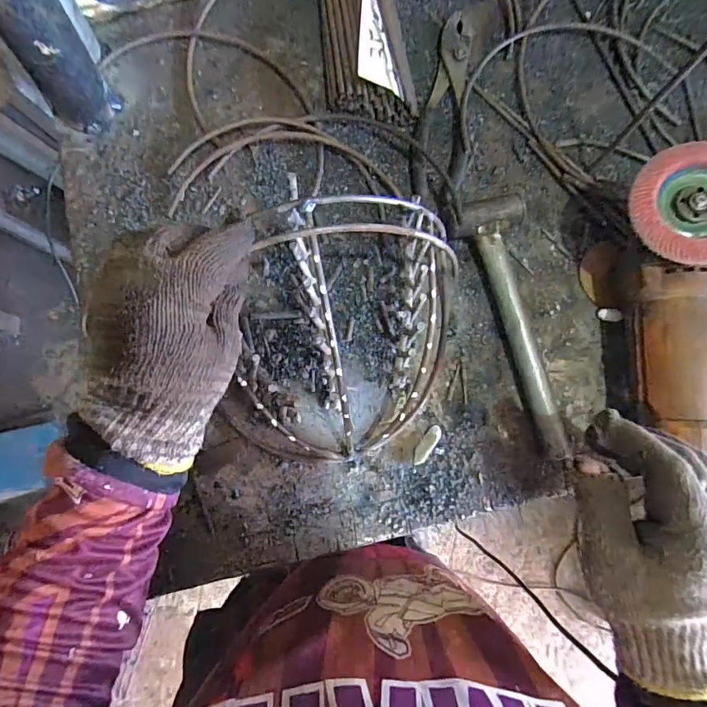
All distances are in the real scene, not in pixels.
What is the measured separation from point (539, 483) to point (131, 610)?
0.332 metres

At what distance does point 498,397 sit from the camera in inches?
16.01

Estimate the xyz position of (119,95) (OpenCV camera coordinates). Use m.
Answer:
(-0.217, -0.239, 0.417)

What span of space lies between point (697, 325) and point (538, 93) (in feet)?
0.914

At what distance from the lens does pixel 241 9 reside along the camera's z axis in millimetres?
441

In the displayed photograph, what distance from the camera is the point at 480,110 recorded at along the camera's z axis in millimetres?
449

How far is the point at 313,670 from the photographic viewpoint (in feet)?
0.821

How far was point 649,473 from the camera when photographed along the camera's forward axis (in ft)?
0.848

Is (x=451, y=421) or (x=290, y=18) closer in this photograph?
(x=451, y=421)

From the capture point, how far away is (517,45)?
17.81 inches

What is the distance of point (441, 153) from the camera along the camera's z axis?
441 mm

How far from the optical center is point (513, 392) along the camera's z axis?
16.08 inches

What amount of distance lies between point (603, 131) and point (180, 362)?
467 mm

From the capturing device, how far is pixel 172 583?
350 millimetres

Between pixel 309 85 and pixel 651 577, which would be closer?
pixel 651 577

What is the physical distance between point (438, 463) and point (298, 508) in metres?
0.127

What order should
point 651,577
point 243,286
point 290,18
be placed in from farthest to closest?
point 290,18 → point 243,286 → point 651,577

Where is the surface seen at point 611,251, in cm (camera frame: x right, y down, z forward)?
(24.9, -9.8, 42.7)

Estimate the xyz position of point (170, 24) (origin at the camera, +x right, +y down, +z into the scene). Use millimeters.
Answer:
(-176, -316, 435)

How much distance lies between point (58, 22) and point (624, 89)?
0.510m

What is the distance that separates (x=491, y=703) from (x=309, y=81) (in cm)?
51.4

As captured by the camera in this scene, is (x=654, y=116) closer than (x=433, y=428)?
No

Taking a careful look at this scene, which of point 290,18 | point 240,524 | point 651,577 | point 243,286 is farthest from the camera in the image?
point 290,18
